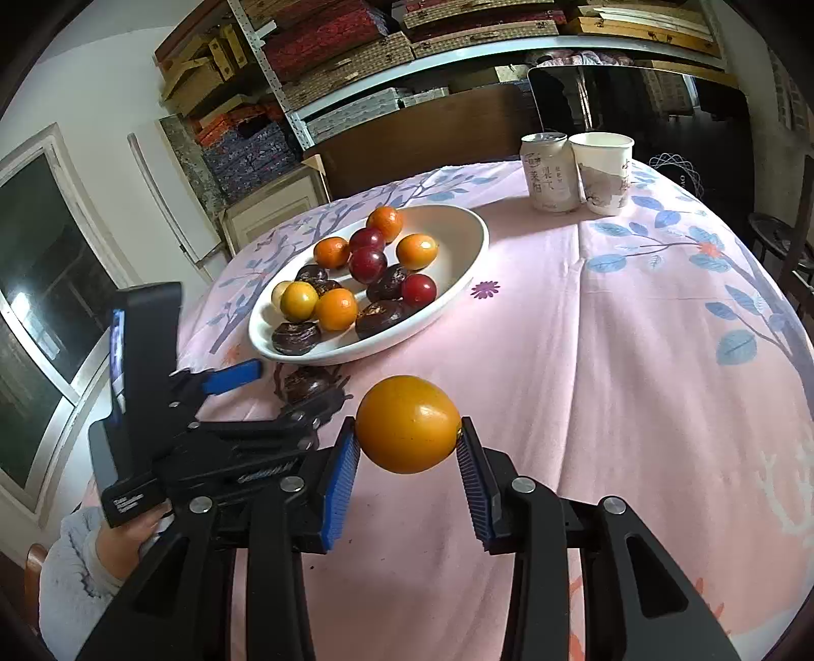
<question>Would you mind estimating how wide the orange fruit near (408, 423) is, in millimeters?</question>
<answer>36 mm</answer>
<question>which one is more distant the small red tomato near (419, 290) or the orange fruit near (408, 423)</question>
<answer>the small red tomato</answer>
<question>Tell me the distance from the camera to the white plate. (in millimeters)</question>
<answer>310 mm</answer>
